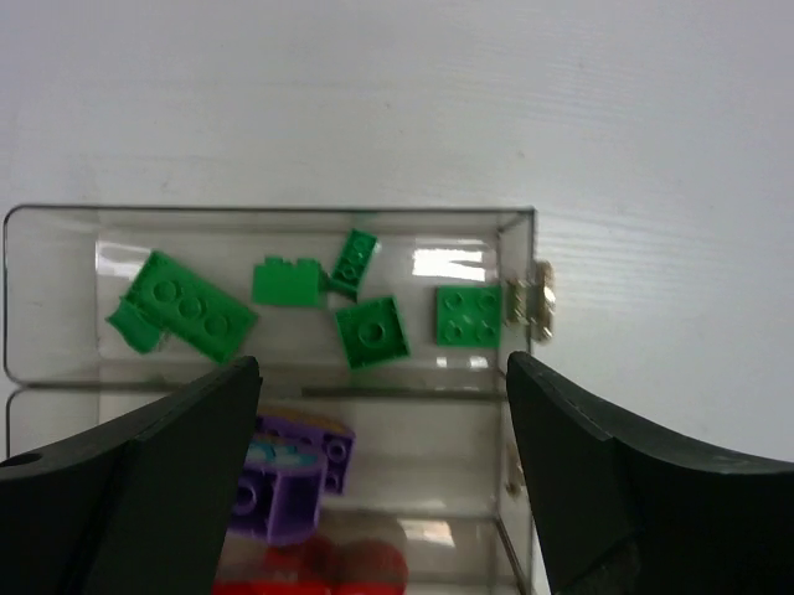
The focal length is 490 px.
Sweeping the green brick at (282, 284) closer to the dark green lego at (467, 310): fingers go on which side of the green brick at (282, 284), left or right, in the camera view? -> Left
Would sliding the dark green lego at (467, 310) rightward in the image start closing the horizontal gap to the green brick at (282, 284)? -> No
